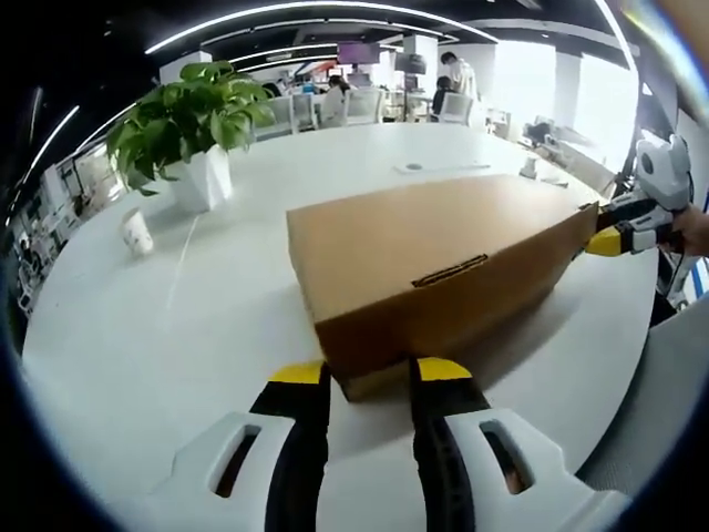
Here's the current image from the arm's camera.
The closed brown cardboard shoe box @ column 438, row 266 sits 9.8 cm from the camera.
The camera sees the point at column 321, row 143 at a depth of 71.2 cm.
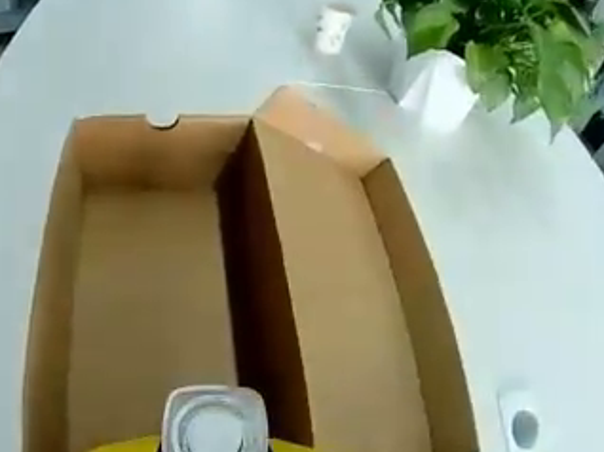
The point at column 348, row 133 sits 38.5 cm from the camera.
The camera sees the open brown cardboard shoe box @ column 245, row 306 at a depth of 31.4 cm.
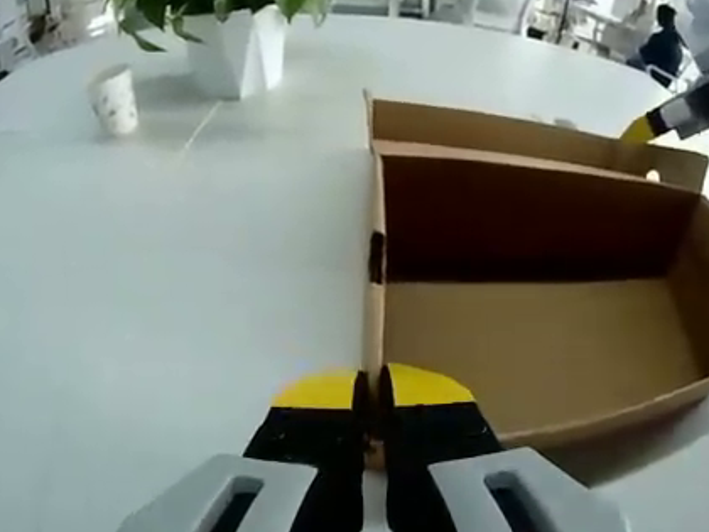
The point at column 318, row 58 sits 54.2 cm from the camera.
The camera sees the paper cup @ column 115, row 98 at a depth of 33.3 cm.
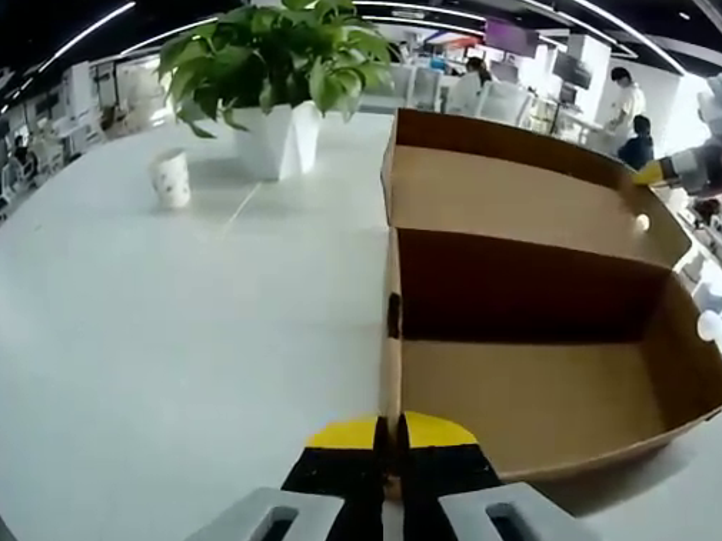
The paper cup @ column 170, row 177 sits 36.7 cm from the camera.
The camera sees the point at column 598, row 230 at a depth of 22.1 cm.
